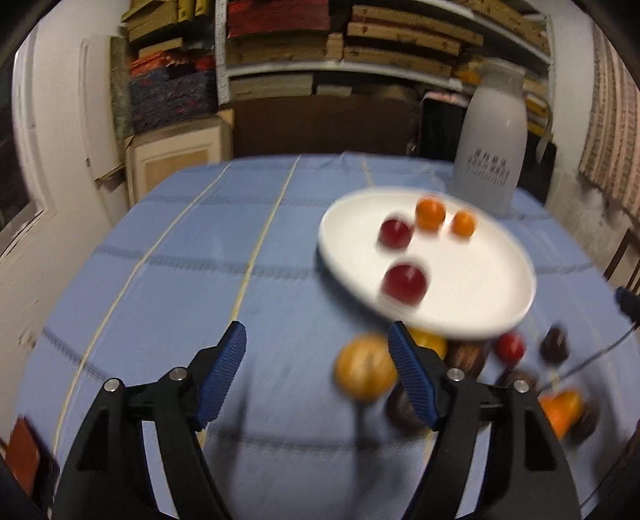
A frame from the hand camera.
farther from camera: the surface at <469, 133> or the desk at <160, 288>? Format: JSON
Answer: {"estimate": "surface at <469, 133>"}
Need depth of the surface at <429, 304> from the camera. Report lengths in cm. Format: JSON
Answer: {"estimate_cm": 20.9}
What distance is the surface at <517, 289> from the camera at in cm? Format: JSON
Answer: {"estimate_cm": 20.0}
